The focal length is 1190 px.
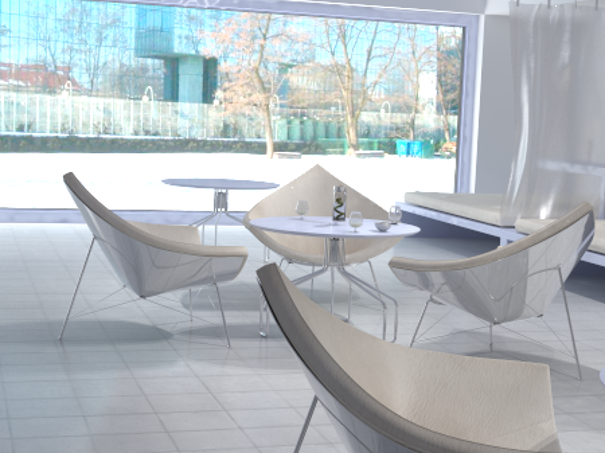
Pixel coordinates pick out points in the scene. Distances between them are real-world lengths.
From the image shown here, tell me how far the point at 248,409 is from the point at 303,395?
1.00ft

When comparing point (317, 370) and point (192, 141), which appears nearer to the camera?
point (317, 370)

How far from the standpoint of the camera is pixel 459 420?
2.94 meters

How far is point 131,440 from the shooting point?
389 centimetres

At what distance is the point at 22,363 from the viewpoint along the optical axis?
4.94 metres

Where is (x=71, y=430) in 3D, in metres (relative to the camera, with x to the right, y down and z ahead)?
(-0.76, 0.68, 3.98)

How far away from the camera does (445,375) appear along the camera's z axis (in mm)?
3026

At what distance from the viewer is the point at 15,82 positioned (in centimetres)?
1164

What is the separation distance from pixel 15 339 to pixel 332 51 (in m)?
7.59

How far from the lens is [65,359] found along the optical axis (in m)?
5.04

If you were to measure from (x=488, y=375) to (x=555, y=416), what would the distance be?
1.45 metres

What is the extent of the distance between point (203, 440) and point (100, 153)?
8.31 meters

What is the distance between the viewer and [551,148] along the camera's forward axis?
324 inches

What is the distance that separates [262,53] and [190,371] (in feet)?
25.4

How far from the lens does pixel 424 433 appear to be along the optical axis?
2.26m

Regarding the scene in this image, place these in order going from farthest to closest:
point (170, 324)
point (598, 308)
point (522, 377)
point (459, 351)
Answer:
point (598, 308)
point (170, 324)
point (459, 351)
point (522, 377)

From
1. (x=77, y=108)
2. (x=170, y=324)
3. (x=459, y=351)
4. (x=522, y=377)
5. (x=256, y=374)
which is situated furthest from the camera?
(x=77, y=108)

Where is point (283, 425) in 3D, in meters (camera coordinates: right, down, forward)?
(-0.07, 0.69, 4.13)

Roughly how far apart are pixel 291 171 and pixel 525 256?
7721mm

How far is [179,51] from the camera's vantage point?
474 inches

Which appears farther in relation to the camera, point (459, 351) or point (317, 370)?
point (459, 351)

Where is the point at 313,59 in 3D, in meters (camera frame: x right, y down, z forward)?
(0.12, -1.73, 12.42)

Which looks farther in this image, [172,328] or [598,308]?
[598,308]
